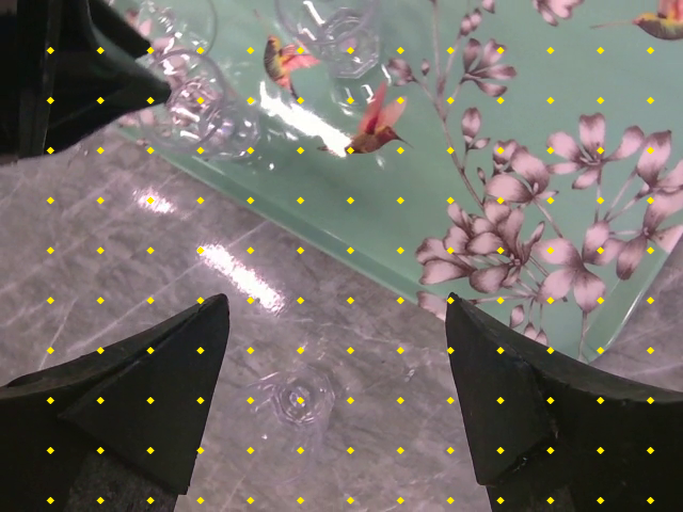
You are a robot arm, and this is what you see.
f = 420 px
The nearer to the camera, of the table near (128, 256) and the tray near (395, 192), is the tray.
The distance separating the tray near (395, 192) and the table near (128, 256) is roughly 230 mm.
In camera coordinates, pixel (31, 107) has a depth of 161 mm.
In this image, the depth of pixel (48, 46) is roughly 142 mm.
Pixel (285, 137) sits 321 mm from the camera.
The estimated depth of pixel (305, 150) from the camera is 318 mm.
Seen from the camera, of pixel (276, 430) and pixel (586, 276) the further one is pixel (276, 430).
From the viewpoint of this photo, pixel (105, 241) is 357 mm away.
